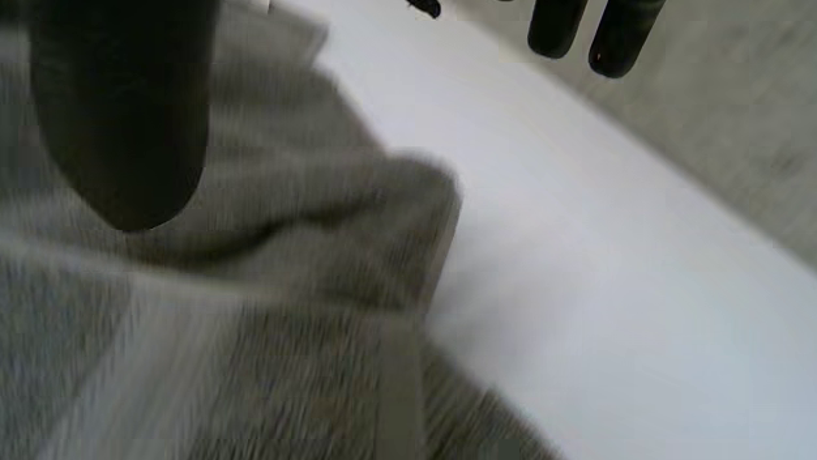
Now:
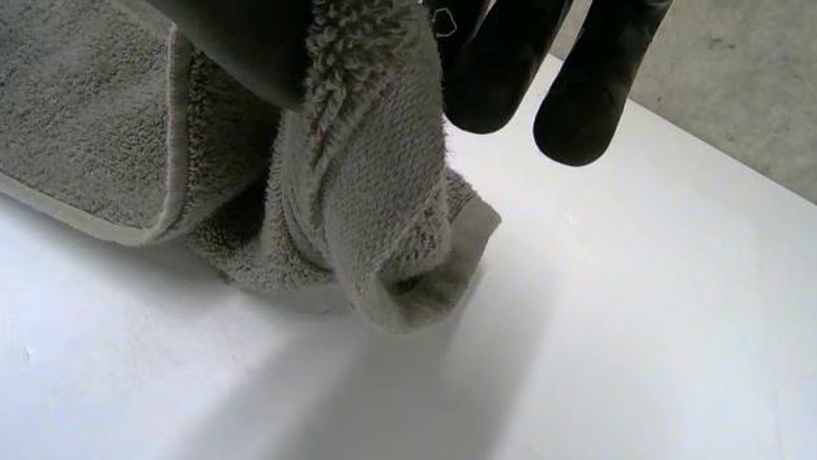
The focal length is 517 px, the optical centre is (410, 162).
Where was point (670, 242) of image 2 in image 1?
out of view
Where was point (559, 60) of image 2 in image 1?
[782, 251]
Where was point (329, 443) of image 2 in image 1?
out of view
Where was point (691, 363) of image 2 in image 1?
out of view
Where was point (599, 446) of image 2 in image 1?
out of view
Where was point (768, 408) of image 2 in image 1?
out of view
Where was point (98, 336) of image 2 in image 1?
out of view
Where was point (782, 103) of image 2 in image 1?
out of view
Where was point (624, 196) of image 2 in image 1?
out of view
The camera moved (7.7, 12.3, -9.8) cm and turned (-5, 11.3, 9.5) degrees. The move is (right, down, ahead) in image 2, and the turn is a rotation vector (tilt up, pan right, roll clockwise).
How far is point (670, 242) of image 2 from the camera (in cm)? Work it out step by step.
Match in image 1: out of view, so can't triangulate
Depth by eye ≈ 38.8 cm
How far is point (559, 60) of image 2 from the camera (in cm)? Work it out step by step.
Match in image 1: (782, 251)
Lens distortion: small
Corrected for the turn = (782, 251) rotated by (5, -11.3, -9.5) degrees = (648, 151)
Shift in y = 151 - 60 = 91 px
Pixels from centre = 151 - 162 = -11 px
Depth = (focal length · move down - pixels from centre · move ahead) / shift = (517 · 12.3 - (-11) · (-9.8)) / 91 = (6359.1 - 107.8) / 91 = 6251.3 / 91 = 68.7 cm
